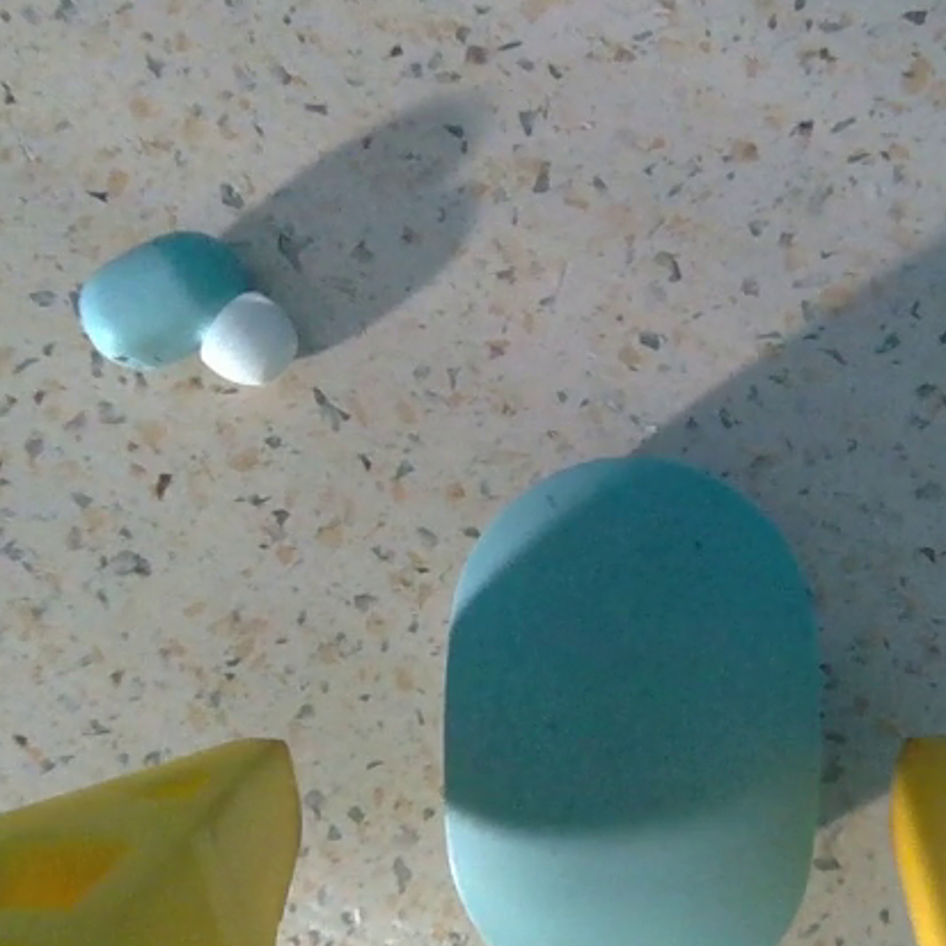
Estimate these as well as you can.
Q1. Which side of centre, left or right, is the only one the part of the charging case at pixel x=628, y=722 is present in? Answer in JSON.
A1. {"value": "right"}

Q2. Cropping away the half of the image without the pale blue-grey earbud at pixel x=184, y=308, which half would be kept, left or right? Answer in JSON.
A2. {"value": "left"}

Q3. If the gripper moved sideways into the pale blue-grey earbud at pixel x=184, y=308, which side of the gripper, left or right, would trail behind the contact, as the camera sees it? Answer in JSON.
A3. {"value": "right"}

